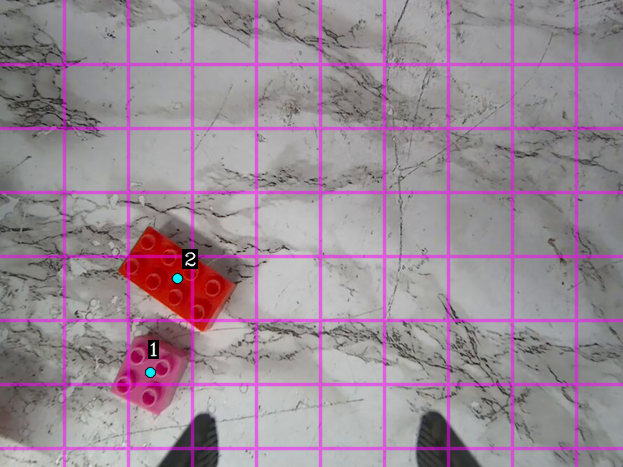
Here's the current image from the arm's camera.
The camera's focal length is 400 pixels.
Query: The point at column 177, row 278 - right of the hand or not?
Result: no
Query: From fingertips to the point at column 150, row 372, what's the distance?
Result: 6.9 in
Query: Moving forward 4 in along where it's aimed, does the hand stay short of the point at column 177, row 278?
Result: yes
